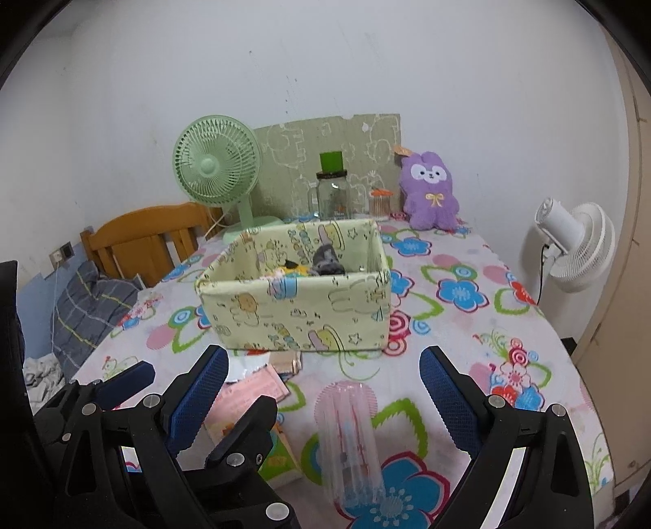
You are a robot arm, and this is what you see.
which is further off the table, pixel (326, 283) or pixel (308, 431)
Pixel (326, 283) is higher.
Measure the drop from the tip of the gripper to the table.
The drop is 4.3 inches.
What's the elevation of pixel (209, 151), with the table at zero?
Its height is 9.4 inches.
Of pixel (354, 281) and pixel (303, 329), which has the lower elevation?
It's pixel (303, 329).
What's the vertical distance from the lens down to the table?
The camera is at 8.2 inches.
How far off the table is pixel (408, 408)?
It's 0.0 inches up.
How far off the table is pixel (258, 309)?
It's 2.7 inches up.
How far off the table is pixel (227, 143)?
It's 9.6 inches up.
